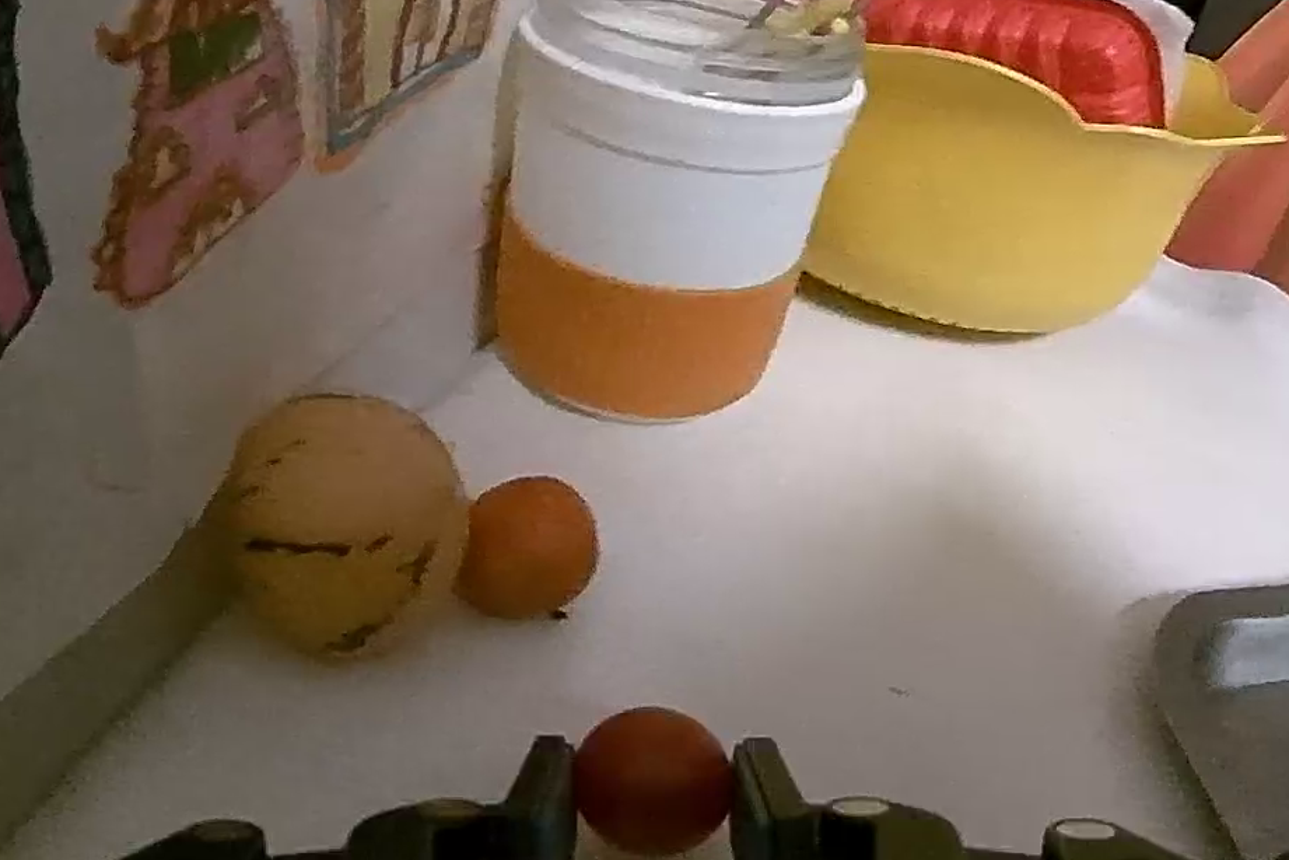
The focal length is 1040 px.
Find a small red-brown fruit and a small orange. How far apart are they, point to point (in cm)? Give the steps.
Small red-brown fruit: at (650, 801), depth ≈ 15.3 cm
Small orange: at (526, 548), depth ≈ 20.0 cm
Difference across the image ≈ 4.4 cm
Depth difference = 20.0 - 15.3 = 4.7 cm
Total distance = √(difference across the image² + depth difference²) = √(4.4² + 4.7²) = 6.4 cm
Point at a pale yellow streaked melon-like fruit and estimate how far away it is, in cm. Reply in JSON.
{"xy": [344, 525], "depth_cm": 17.1}
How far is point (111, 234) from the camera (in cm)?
12.3
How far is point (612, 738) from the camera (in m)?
0.158
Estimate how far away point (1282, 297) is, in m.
0.441
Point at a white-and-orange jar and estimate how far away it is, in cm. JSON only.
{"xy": [664, 199], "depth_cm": 22.4}
